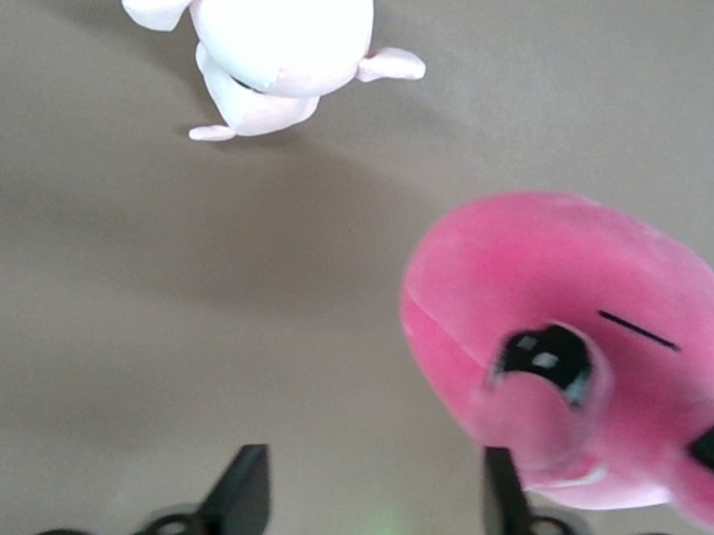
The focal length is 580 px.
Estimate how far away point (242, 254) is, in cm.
50.2
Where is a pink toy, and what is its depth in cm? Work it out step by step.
Pixel: (577, 338)
Edge pixels: (586, 507), (645, 226)
Size in pixels = sqrt((645 - 586)**2 + (507 - 226)**2) = 287 px
Actual size ~ 15.4 cm
Distance from the camera = focal length * actual size / size in pixels = 580 * 15.4 / 287 = 31.1 cm
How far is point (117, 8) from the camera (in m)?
0.412
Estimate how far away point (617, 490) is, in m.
0.303
